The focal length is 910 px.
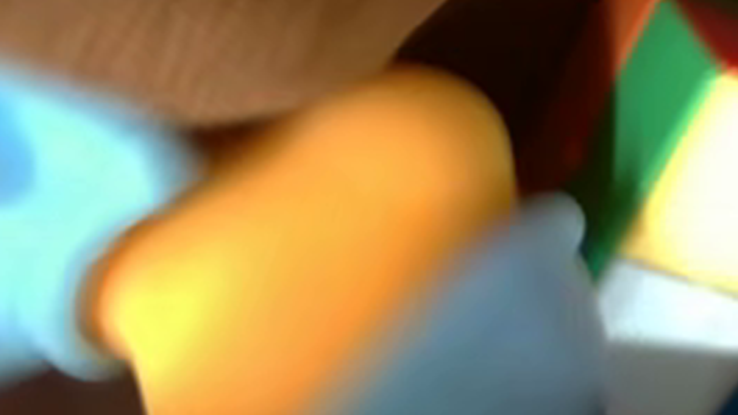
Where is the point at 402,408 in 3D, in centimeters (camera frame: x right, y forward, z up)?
(0.4, 9.6, -2.1)

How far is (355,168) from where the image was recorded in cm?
9.8

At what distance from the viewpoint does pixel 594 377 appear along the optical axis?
0.102 meters

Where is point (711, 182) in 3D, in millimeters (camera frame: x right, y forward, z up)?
(36, 94, 3)

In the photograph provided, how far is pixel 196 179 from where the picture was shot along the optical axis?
103mm

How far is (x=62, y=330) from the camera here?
0.107 m

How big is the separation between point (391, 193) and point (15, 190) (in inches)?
1.62

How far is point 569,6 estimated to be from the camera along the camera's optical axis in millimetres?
124

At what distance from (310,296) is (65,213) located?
2.9 centimetres

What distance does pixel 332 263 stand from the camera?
0.098 metres

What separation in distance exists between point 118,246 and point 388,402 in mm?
35

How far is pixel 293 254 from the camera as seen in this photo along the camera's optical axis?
0.324 ft

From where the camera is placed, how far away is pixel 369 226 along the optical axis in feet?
0.320

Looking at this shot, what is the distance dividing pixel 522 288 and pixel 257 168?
0.032 m

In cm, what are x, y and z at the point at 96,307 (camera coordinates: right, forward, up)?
(-3.1, 10.6, -1.1)

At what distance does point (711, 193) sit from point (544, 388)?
2.8 centimetres

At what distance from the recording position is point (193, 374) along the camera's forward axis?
9.9 centimetres

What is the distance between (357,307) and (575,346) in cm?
2.5
